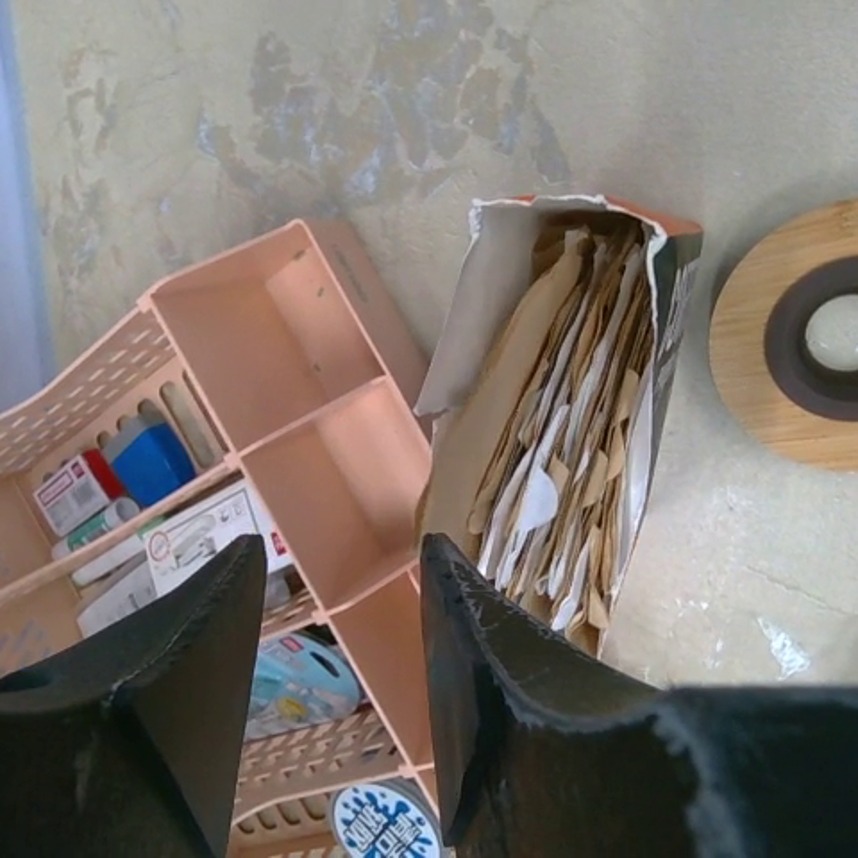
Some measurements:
Q1. Quick one: lateral offset from the jaws to the perforated peach plastic organizer at pixel [274, 353] in meters?
A1. Left by 0.046 metres

Q2. Along the approach vector, what's the offset from the TCP to the perforated peach plastic organizer at pixel [274, 353] in meters?
A2. 0.193 metres

